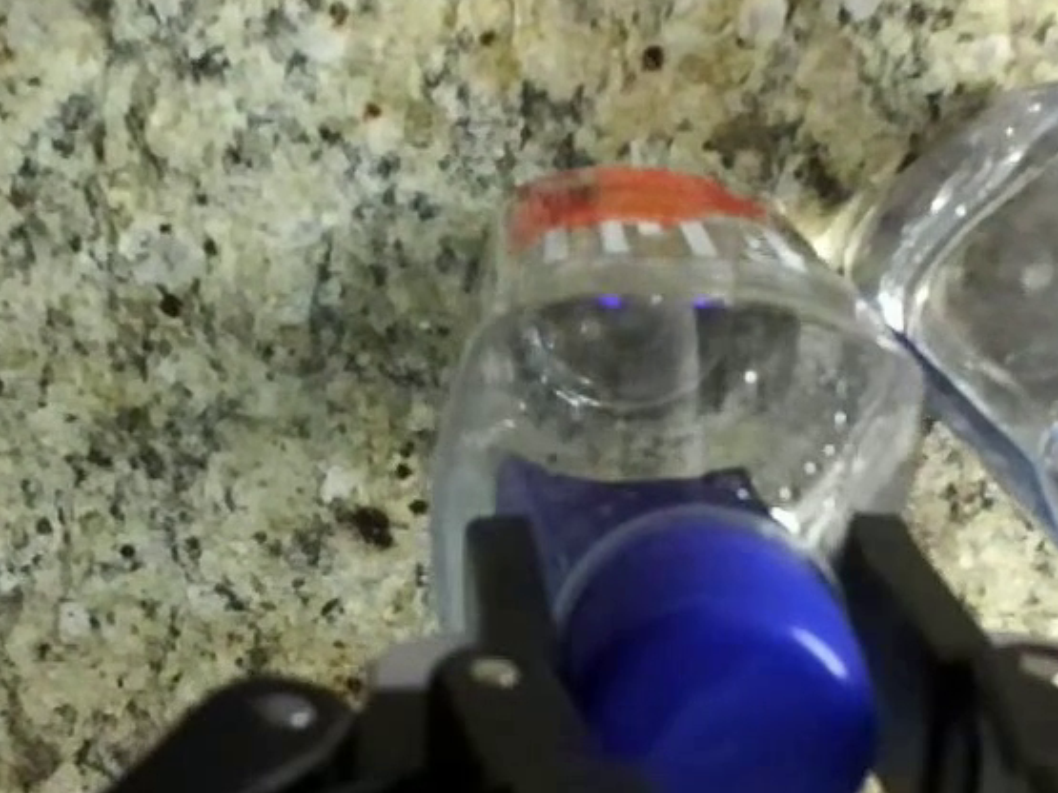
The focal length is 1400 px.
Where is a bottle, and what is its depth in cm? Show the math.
Position in the image: (685, 384)
Endpoints: (433, 480), (839, 539)
Apparent size = √((839 - 433)² + (539 - 480)²) = 410 px
Real size ≈ 5.0 cm
Distance = focal length · real size / apparent size = 1400 · 5.0 / 410 = 17.1 cm
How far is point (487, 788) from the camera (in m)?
0.104
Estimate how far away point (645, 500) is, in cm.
15.7
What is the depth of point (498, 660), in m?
0.129
